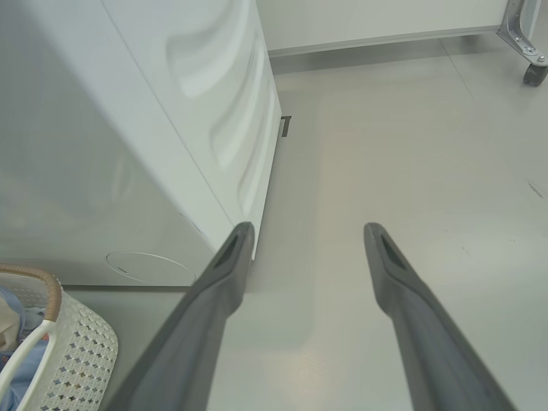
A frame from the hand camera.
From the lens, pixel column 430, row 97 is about 28 inches away.
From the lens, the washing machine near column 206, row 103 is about 13 inches away.
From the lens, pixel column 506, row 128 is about 22 inches away.
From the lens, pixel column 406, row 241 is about 17 inches away.
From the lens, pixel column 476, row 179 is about 19 inches away.
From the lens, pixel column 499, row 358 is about 12 inches away.
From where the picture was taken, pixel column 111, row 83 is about 8 inches away.
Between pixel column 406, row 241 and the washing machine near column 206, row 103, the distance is 14 inches.
